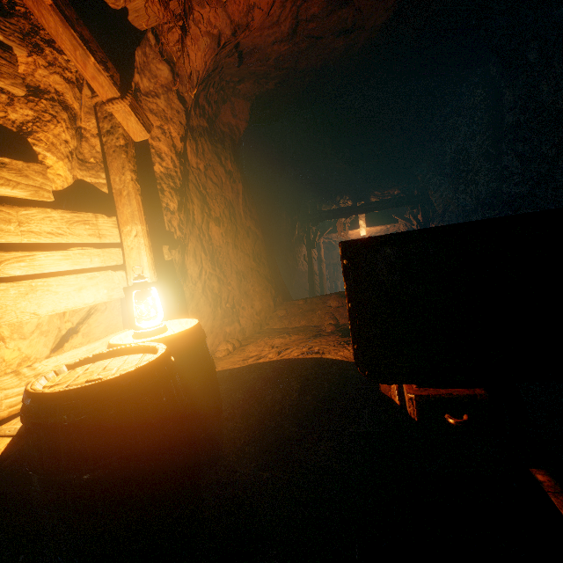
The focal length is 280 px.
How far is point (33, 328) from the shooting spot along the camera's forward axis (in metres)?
2.23

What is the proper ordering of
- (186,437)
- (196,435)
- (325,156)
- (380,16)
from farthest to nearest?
(325,156)
(380,16)
(196,435)
(186,437)

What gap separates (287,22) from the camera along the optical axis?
146 inches

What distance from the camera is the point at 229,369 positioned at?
396cm

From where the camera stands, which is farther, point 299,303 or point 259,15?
point 299,303

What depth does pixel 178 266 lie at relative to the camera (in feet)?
12.6

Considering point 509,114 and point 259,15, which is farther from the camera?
point 509,114

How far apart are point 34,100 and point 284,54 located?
3728 mm

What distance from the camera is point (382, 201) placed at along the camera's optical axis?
10.1m

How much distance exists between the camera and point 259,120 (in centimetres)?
615

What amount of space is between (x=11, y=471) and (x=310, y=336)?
3.87 metres

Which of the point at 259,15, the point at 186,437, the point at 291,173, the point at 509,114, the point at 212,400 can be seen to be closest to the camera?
the point at 186,437

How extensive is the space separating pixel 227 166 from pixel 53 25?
352 centimetres

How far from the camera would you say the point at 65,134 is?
2184mm

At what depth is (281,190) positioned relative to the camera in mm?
9266

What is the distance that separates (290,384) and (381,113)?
271 inches

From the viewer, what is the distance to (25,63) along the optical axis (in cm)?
196

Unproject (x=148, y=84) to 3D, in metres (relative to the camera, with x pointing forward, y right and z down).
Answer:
(3.23, -1.53, -2.27)

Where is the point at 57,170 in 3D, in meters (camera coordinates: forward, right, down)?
(2.15, -1.71, -0.85)

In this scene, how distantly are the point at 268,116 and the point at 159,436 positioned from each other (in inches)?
250

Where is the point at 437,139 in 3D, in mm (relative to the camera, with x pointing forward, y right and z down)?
(7887, 4375, -3980)

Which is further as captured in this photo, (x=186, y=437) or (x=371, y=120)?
(x=371, y=120)

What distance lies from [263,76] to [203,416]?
17.6 feet
